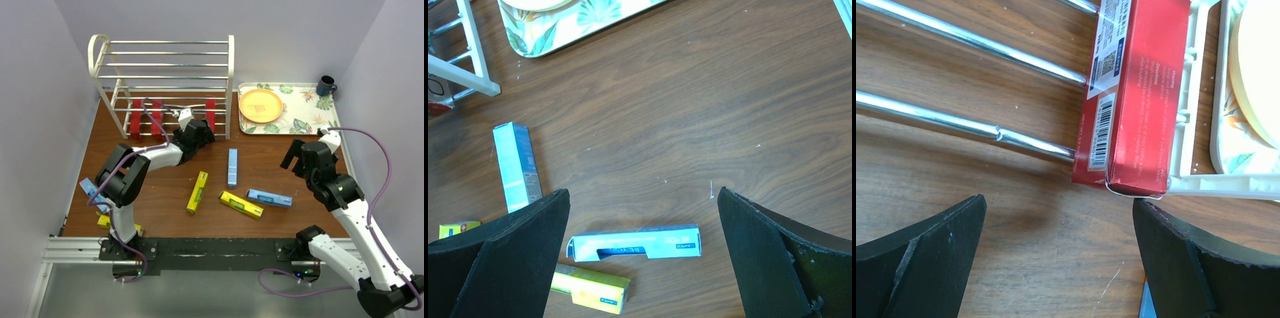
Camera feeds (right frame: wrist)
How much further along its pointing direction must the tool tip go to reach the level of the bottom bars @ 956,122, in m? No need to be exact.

~0.04 m.

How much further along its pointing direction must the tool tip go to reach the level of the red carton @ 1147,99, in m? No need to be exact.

~0.04 m.

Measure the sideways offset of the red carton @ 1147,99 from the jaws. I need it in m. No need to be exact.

0.05 m right.

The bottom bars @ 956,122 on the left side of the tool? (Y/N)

Y.

